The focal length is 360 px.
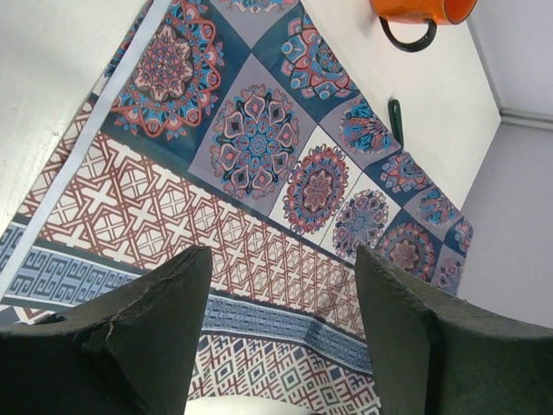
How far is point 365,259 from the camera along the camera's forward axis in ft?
0.419

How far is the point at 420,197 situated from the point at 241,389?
14.90 inches

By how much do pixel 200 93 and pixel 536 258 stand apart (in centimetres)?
78.6

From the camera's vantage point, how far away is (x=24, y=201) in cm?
22.8

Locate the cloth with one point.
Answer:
(254,142)

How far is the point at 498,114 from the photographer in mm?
787

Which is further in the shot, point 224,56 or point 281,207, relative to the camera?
point 281,207

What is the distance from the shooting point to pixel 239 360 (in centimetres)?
43.5

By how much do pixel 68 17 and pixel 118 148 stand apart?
3.32 inches

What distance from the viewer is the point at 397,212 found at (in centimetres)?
55.2

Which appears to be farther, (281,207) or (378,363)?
(281,207)

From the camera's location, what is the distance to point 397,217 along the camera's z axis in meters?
0.557

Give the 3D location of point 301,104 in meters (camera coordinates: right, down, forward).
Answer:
(0.026, -0.104, 0.361)

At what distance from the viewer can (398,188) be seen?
0.524 m

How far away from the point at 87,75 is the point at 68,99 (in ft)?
0.063

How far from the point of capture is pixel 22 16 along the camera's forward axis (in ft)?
0.650

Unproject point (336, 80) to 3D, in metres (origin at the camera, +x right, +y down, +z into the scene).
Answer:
(0.065, -0.137, 0.382)

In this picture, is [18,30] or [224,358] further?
[224,358]
